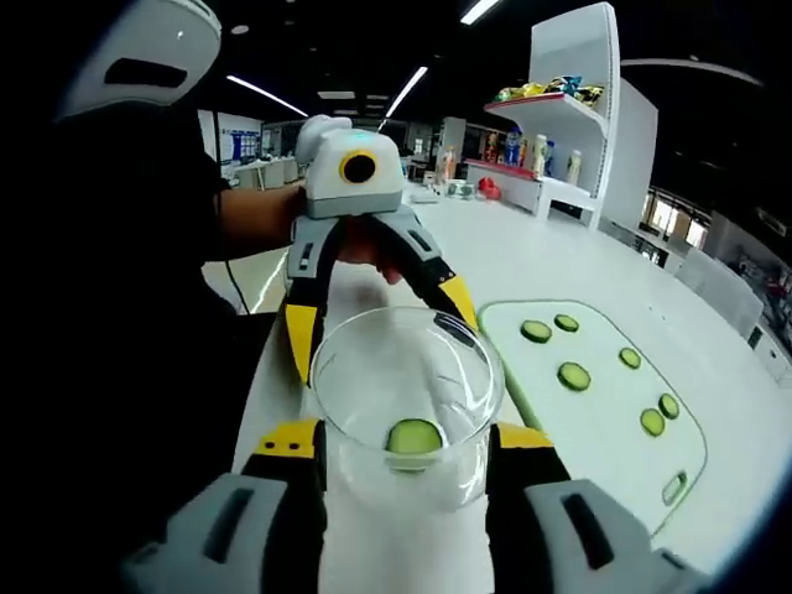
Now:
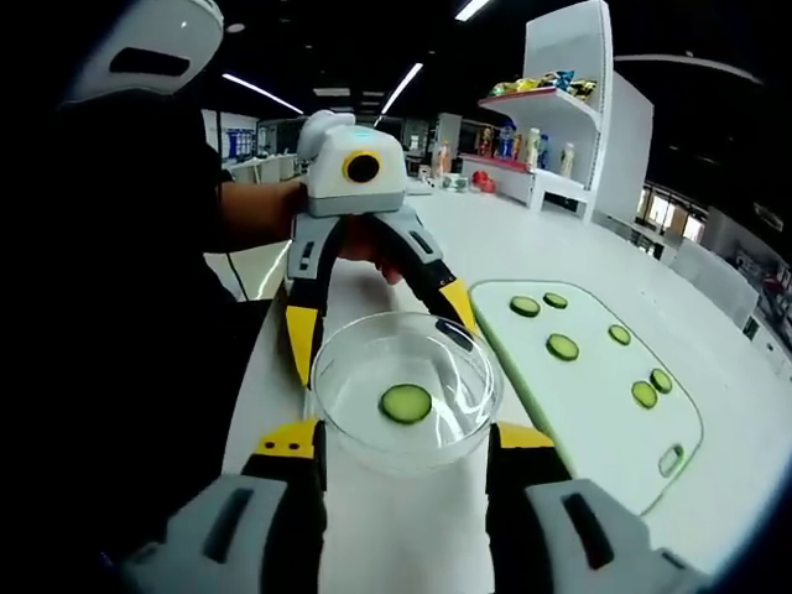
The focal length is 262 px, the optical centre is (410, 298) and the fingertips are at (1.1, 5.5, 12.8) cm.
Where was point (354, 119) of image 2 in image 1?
[351, 123]
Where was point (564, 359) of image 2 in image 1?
[576, 389]
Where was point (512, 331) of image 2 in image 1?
[523, 358]
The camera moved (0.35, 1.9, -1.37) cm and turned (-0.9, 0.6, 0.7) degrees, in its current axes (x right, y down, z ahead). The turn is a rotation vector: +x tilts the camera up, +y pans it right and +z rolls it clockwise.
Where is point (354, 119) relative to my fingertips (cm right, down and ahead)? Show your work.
In image 1: (351, 123)
Lens distortion: too large to triangulate
Depth ≈ 17.6 cm
Right of the camera ≈ -4.7 cm
Down from the camera ≈ -14.8 cm
From the fingertips = (right, down, depth) − fingertips = (-4.7, -14.8, 17.6) − (1.1, 5.5, 12.8) = (-5.8, -20.3, 4.8) cm
If I closed now, would that point be between the fingertips? no
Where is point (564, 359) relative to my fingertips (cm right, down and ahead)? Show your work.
In image 1: (576, 389)
Lens distortion: too large to triangulate
Depth ≈ 19.1 cm
Right of the camera ≈ 13.1 cm
Down from the camera ≈ 5.2 cm
From the fingertips = (right, down, depth) − fingertips = (13.1, 5.2, 19.1) − (1.1, 5.5, 12.8) = (12.0, -0.3, 6.3) cm
If I closed now, would that point be between the fingertips? no
